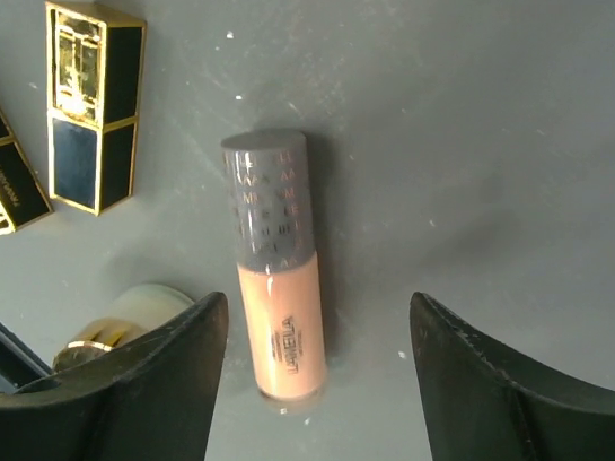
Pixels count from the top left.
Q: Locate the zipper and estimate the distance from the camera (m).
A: I don't see the zipper anywhere in the frame.
Q: Is the peach bottle at column 279, row 274 to your left, gripper-wise? Yes or no?
A: yes
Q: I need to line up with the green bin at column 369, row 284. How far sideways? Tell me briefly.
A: There isn't a green bin in this view.
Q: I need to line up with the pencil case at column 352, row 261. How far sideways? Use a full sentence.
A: I don't see the pencil case anywhere in the frame.
Q: Locate a round gold compact and estimate the distance from the camera (m).
A: column 126, row 319, 0.197 m
